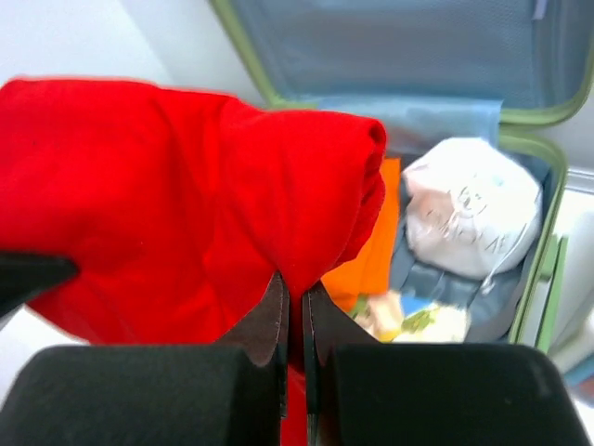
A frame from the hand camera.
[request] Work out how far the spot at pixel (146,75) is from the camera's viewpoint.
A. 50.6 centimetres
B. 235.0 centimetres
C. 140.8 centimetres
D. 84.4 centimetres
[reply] D
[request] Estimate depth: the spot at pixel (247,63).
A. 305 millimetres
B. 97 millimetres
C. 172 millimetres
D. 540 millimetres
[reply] D
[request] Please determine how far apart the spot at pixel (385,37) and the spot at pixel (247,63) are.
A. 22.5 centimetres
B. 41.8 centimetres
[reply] A
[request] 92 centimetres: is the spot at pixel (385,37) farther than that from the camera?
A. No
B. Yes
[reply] A
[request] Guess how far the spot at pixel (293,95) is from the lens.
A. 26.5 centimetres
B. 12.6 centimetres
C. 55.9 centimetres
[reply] C
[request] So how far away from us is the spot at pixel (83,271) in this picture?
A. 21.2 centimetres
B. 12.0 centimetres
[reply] A
